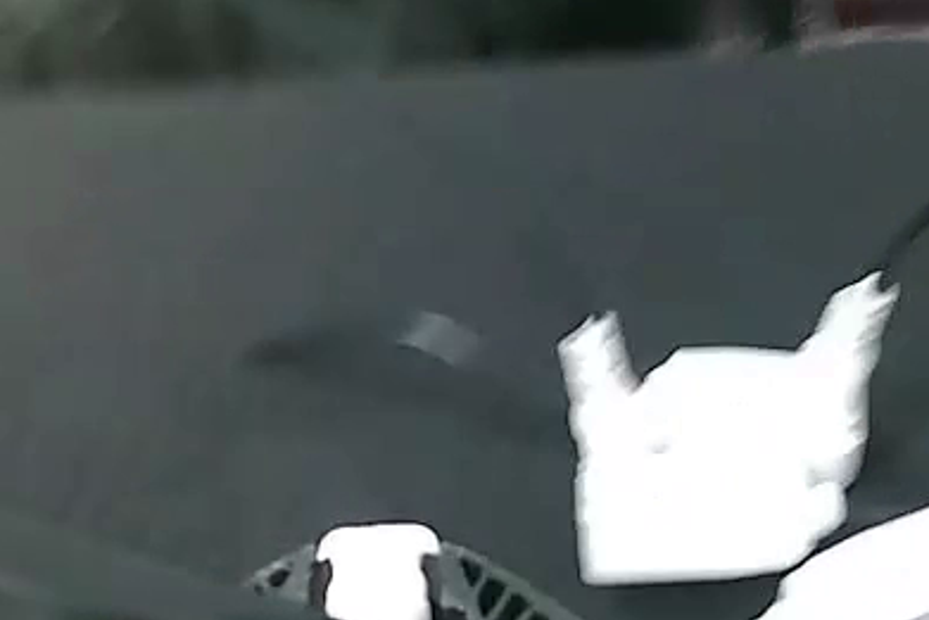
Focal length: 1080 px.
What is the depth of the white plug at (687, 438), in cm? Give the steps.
True span ≈ 7.1 cm
Edges: (578, 449), (866, 420)
Span in pixels = √((866 − 578)² + (449 − 420)²) = 289 px
Distance = focal length × true span ÷ span in pixels = 1080 × 7.1 ÷ 289 = 26.5 cm
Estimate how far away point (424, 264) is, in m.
0.33
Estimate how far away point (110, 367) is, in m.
0.33
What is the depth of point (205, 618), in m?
0.09
